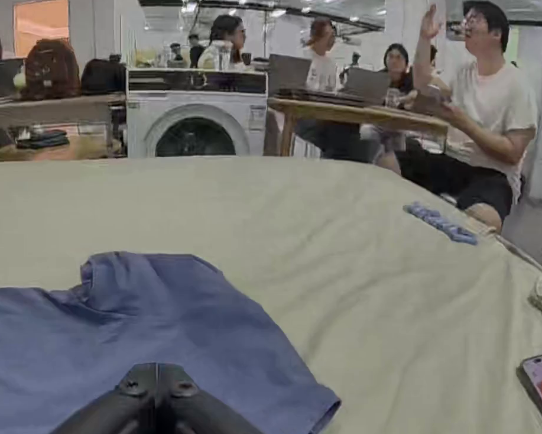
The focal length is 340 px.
So how far away from us is the surface at (x=112, y=307) in this picture?
(A) 603 mm
(B) 1235 mm
(C) 294 mm
(D) 2533 mm
Answer: (C)
Where along the depth axis is the surface at (x=194, y=266), counting from the camera?
(A) 191 mm
(B) 101 mm
(C) 363 mm
Answer: (C)
Give me the direct distance from the surface at (x=150, y=239) to the surface at (x=40, y=135).
(A) 1742 mm
(B) 1127 mm
Answer: (A)
